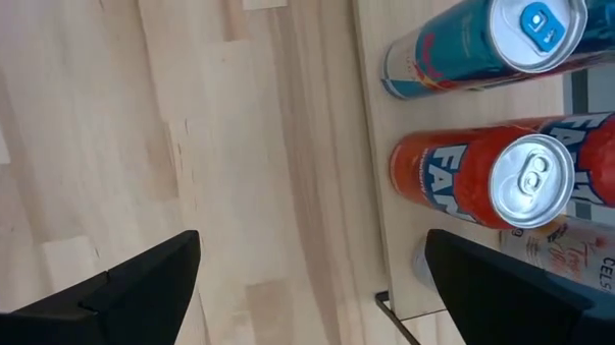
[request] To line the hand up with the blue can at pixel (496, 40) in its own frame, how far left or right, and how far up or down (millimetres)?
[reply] right 93 millimetres, then up 66 millimetres
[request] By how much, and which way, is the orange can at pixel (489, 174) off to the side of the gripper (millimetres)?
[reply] right 104 millimetres
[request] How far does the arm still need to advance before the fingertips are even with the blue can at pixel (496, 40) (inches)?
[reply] approx. 3.2 inches
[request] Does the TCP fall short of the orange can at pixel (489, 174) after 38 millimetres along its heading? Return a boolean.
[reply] true
